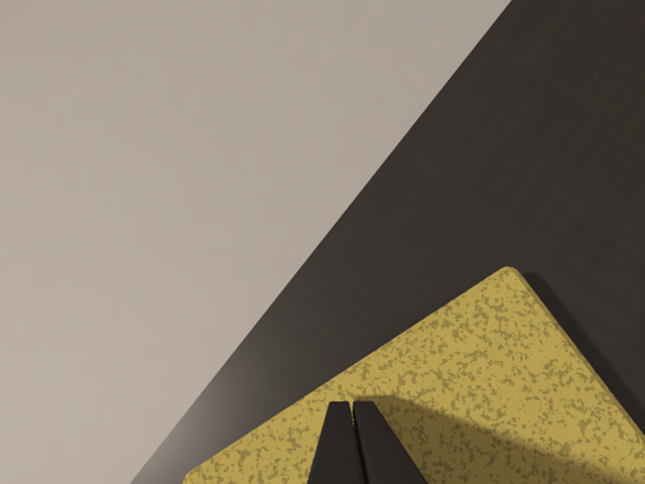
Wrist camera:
Camera-to-sponge near (x=464, y=403) range? (Unit: mm) Answer in JSON.
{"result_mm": 132}
100 mm: is pixel (x=447, y=15) farther than that from the camera? Answer in JSON.
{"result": true}
From the camera, how far is pixel (x=196, y=141)? (Unit: mm) Answer in JSON.
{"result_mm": 188}
